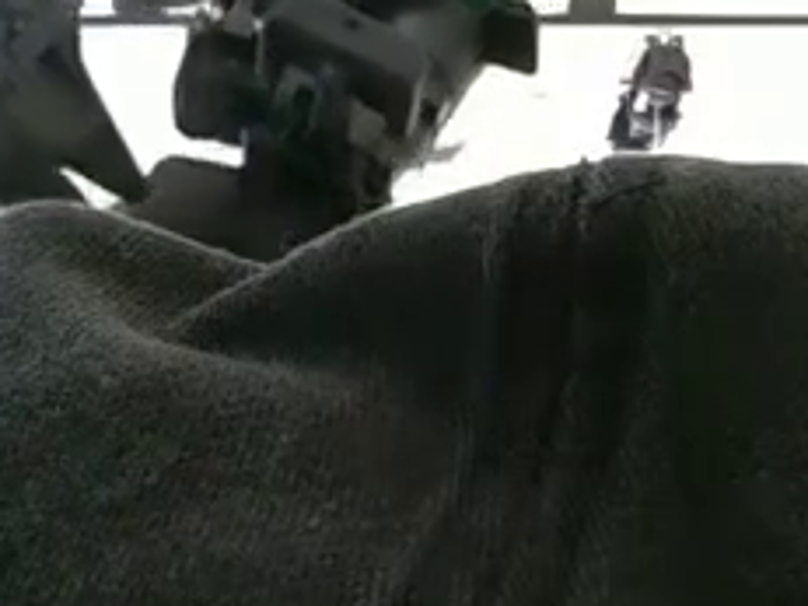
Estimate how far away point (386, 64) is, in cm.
41.1
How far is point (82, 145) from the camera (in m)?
0.439
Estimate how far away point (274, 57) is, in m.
0.446
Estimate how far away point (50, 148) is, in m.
0.435
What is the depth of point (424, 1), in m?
0.518
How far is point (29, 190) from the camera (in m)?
0.487
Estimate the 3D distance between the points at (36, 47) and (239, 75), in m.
0.102
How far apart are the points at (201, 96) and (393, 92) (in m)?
0.126
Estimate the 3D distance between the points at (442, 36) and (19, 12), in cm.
20.8
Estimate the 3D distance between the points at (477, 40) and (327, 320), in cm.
14.9
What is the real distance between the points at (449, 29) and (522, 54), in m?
0.044
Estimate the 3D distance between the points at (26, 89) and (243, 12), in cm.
10.5
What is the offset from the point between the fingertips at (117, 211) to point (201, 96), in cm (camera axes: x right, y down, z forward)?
3.2, -5.5, 2.2
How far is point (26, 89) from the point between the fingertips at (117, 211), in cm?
7.5
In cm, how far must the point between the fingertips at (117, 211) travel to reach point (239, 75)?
7.8
